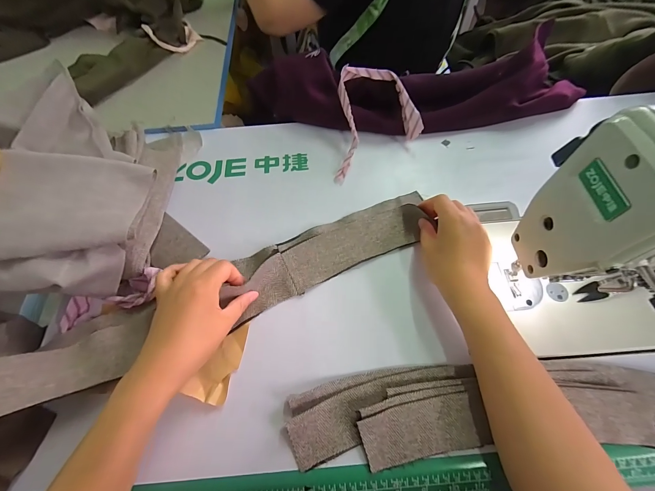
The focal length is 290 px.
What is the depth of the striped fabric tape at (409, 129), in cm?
45.9
